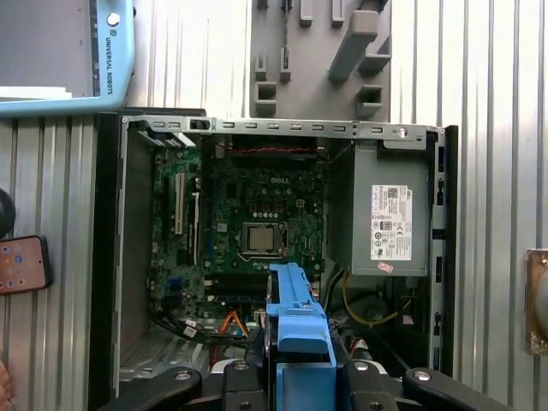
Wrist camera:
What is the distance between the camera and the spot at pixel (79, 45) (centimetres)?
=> Approximately 46.9 cm
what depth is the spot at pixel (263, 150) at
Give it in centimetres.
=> Approximately 34.3 cm
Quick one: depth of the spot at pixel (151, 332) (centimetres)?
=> Approximately 47.3 cm
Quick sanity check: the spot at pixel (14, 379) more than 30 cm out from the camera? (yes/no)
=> Yes
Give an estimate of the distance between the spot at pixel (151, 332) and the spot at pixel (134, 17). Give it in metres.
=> Approximately 0.463 m
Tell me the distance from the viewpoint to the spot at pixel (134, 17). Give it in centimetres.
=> Approximately 50.2 cm
